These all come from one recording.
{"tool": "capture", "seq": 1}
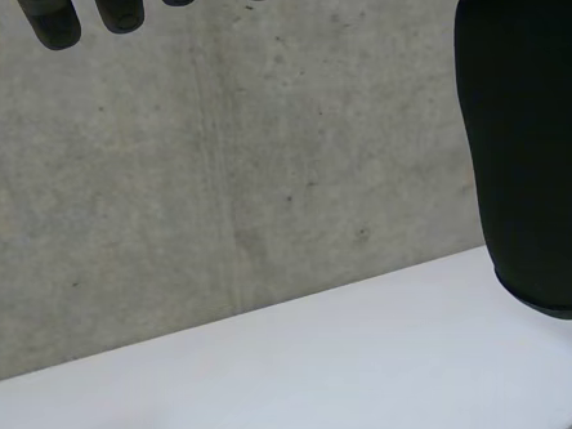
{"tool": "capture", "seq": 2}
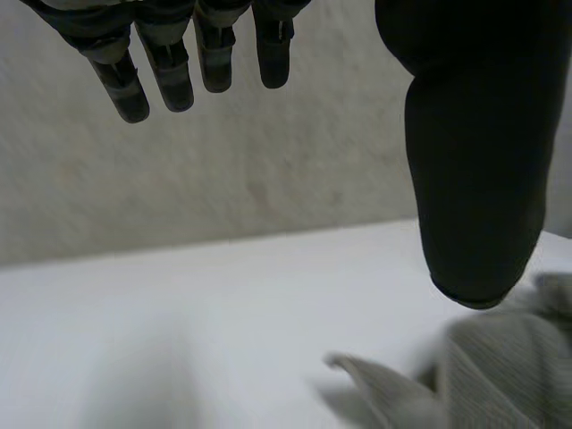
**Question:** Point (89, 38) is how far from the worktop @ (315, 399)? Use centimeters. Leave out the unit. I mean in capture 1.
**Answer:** 50.1

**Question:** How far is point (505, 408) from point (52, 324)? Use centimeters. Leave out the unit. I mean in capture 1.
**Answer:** 54.2

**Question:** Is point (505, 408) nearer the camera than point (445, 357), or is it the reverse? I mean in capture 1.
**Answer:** point (505, 408)

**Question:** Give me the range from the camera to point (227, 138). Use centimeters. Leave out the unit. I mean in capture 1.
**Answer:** 69.5

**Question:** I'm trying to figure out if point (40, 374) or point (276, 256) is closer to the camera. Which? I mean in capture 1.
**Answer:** point (40, 374)

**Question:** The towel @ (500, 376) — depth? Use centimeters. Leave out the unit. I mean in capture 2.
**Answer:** 30.3

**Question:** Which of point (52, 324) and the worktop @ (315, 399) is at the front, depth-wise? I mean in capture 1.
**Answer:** worktop @ (315, 399)

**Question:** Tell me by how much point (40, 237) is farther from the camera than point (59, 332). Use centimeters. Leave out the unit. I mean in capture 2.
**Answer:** 17.5

